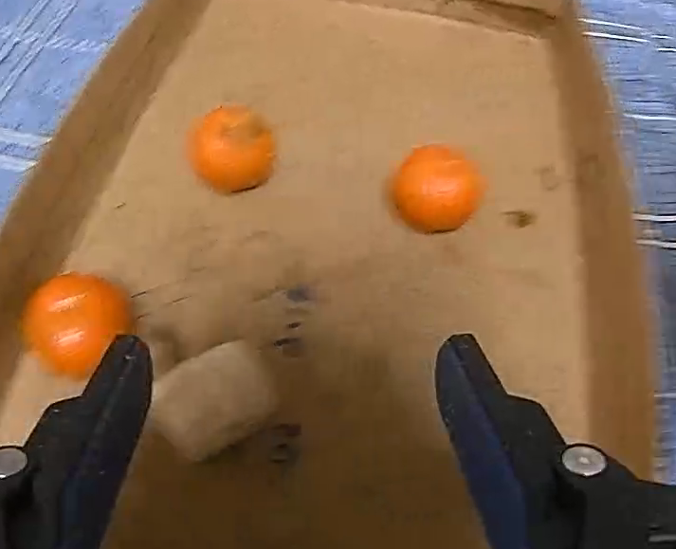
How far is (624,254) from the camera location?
190 mm

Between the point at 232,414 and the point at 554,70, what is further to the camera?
the point at 554,70

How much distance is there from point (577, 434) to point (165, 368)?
13.9 centimetres

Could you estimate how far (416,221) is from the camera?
21.0 centimetres

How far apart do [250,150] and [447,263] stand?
83 mm

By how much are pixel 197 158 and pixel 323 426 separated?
105 mm

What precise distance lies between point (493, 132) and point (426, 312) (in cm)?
10.1

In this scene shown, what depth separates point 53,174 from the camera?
18.7 centimetres

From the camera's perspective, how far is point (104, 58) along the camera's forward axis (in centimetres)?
20.8

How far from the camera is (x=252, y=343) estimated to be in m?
0.189

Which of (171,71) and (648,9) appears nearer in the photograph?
(171,71)

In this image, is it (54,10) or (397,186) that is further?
(54,10)

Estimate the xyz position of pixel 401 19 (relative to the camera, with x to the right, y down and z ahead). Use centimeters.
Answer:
(3.6, -13.7, 29.3)

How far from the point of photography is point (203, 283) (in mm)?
199

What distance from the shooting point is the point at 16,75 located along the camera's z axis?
245mm

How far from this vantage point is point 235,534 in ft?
0.517

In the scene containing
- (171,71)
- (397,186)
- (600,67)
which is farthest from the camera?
(171,71)

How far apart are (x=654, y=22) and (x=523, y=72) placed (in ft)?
0.475

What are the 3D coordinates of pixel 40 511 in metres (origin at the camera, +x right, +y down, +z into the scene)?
(-0.040, 0.034, 0.068)

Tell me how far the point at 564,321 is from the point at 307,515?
114 millimetres

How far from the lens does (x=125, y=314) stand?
0.569ft

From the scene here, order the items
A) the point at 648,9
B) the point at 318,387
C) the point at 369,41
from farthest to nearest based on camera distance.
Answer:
the point at 648,9, the point at 369,41, the point at 318,387

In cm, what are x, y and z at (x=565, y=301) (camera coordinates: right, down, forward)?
(8.6, 1.2, 20.9)
